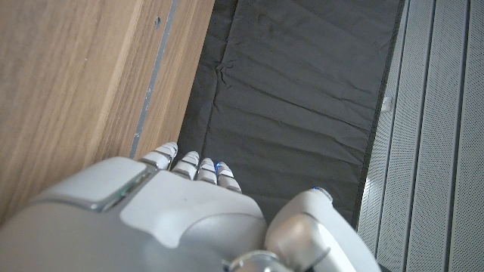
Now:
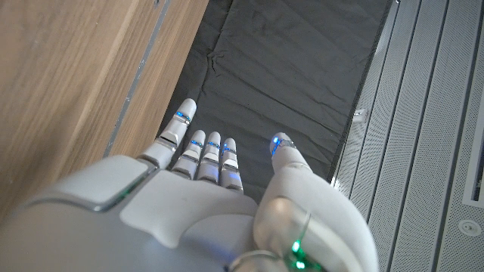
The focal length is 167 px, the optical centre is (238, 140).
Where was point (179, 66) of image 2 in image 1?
[188, 85]
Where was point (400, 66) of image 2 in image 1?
[424, 44]
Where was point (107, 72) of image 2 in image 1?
[107, 113]
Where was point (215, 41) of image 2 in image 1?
[222, 53]
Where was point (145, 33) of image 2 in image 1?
[148, 59]
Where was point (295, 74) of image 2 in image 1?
[310, 72]
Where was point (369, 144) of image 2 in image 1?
[399, 133]
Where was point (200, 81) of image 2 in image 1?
[210, 96]
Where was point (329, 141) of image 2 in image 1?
[357, 139]
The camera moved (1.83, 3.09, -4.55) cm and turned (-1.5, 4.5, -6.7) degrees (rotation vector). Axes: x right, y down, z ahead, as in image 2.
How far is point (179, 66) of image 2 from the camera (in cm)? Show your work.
Match in image 1: (188, 85)
Lens distortion: small, but non-square pixels can throw off triangulation
Estimated depth ≈ 50.5 cm
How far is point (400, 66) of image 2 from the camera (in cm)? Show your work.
Match in image 1: (424, 44)
Lens distortion: small, but non-square pixels can throw off triangulation
Estimated depth ≈ 150.0 cm
